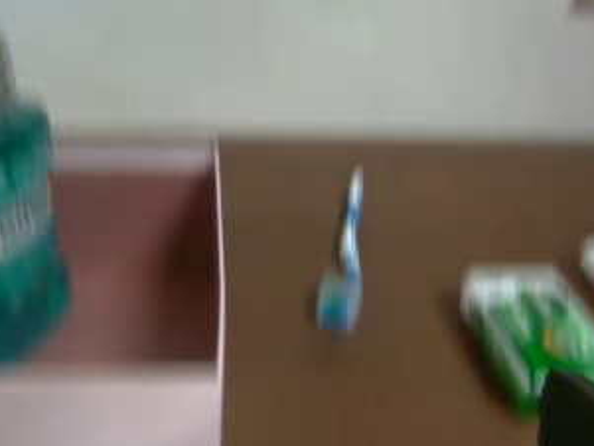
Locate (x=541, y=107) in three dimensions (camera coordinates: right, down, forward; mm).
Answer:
(234, -113, 656)

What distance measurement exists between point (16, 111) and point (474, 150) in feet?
1.49

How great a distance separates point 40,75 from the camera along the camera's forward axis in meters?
0.57

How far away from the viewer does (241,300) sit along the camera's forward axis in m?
0.40

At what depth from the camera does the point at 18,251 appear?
0.31 m

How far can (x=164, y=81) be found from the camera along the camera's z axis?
594 millimetres

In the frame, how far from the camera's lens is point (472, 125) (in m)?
0.66

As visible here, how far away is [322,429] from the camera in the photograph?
0.32 meters

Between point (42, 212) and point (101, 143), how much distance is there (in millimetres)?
290

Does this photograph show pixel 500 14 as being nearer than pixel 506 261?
No

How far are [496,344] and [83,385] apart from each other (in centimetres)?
23.2

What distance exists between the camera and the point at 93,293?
0.39 meters

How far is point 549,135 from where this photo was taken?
2.209ft

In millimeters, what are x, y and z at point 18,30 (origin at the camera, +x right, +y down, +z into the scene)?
(-256, -177, 550)

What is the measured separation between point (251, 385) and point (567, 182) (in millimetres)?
372

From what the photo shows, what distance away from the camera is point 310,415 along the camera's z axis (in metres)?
0.33

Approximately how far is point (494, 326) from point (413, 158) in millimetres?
266

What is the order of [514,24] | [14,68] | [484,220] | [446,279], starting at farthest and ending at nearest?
[514,24]
[14,68]
[484,220]
[446,279]

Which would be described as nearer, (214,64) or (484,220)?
(484,220)

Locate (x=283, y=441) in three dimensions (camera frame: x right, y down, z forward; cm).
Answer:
(-0.8, 10.3, 31.5)

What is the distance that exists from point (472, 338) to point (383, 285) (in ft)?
0.21

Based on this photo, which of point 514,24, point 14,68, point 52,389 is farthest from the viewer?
point 514,24

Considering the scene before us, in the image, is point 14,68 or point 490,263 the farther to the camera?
point 14,68
